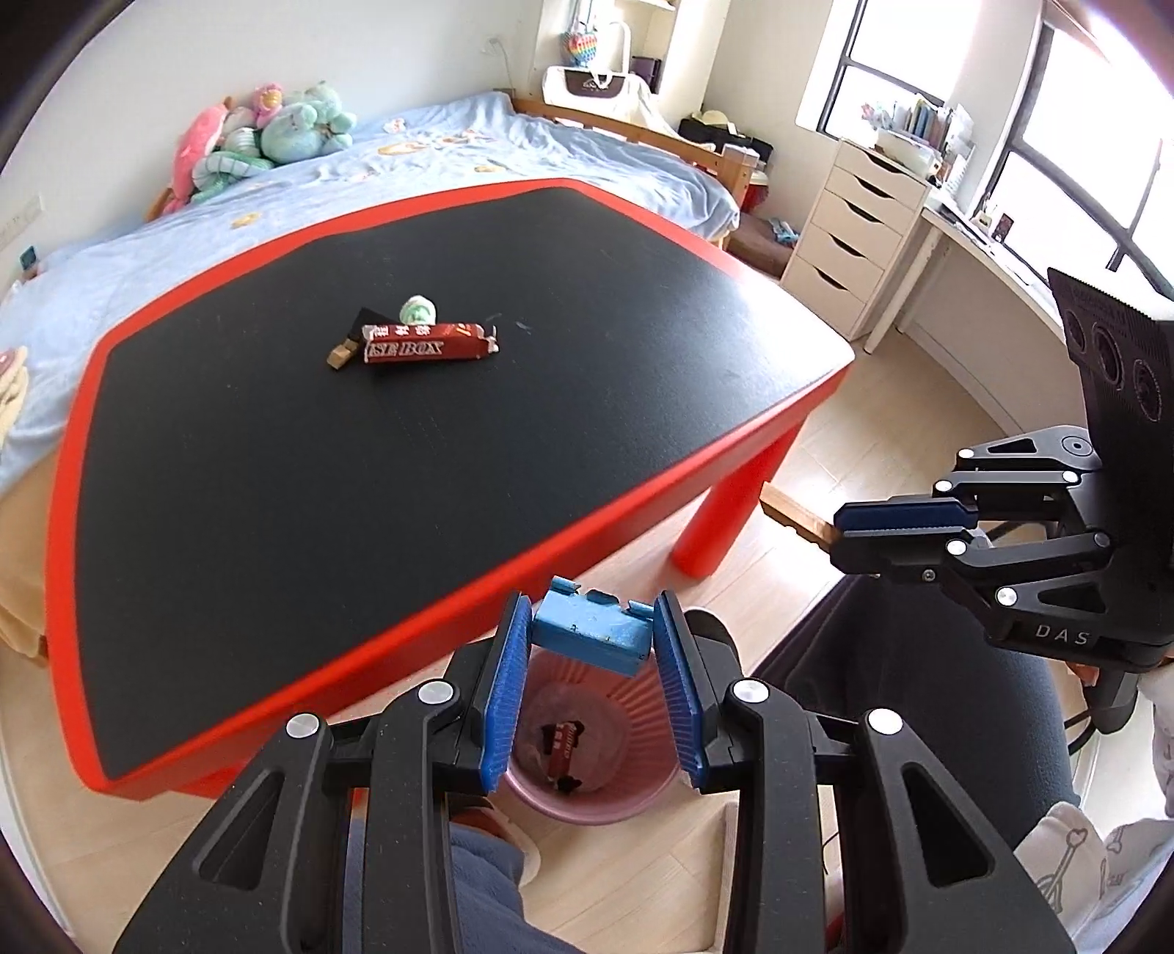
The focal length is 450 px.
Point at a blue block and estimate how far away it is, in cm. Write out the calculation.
Position in the image: (591, 635)
Edges: (582, 662), (604, 593)
Size in pixels = sqrt((604 - 582)^2 + (662 - 593)^2) = 72 px
True size: about 2.0 cm
Distance from the camera = focal length * true size / size in pixels = 450 * 2.0 / 72 = 12.5 cm
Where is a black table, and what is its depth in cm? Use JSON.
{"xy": [294, 470], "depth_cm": 22.0}
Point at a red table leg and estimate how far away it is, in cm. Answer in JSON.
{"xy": [723, 514], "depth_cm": 62.2}
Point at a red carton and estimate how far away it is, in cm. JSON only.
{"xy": [562, 742], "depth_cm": 53.9}
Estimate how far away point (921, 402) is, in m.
1.29
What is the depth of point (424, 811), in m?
0.05
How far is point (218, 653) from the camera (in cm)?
15.5
